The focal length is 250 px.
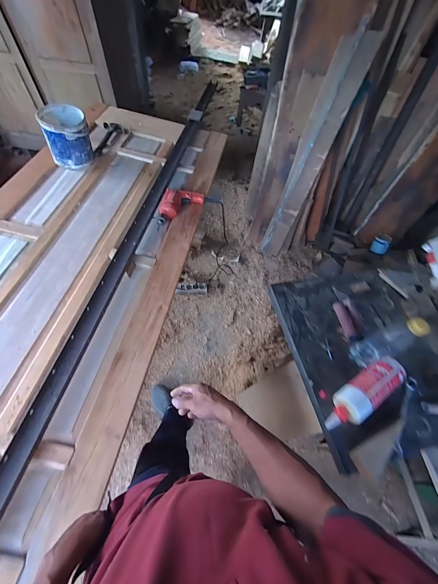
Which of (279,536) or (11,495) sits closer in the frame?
(279,536)

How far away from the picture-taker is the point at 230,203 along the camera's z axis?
2.144 meters

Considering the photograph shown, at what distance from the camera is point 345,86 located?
4.526 feet

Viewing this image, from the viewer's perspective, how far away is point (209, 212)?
2.092 metres

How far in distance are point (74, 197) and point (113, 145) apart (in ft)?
1.436

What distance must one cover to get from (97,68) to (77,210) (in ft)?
3.784

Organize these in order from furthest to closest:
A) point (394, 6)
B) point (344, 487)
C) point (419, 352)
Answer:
point (394, 6) > point (344, 487) > point (419, 352)

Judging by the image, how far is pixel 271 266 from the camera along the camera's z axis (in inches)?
73.48

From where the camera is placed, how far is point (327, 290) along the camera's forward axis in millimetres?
776

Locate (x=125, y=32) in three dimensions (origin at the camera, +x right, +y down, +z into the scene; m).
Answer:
(-0.641, -1.786, 1.741)

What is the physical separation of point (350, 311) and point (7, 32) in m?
2.300

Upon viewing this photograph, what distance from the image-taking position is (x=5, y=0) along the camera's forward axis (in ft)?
4.302

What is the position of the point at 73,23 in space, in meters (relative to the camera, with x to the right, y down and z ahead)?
(-0.785, -1.444, 1.361)

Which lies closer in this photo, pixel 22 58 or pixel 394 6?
pixel 394 6

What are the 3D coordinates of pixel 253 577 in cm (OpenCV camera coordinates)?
(2.9, 23.7, 20.8)

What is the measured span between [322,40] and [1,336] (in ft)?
6.335

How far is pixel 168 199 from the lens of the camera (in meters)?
1.073

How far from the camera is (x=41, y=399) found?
648mm

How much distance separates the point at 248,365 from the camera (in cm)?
147.2

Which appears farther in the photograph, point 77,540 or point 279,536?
point 77,540

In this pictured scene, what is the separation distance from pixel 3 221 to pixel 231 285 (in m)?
1.245

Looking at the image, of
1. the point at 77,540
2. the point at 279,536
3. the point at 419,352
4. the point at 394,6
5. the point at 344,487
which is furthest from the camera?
the point at 394,6

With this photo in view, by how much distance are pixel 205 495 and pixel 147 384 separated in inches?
44.57
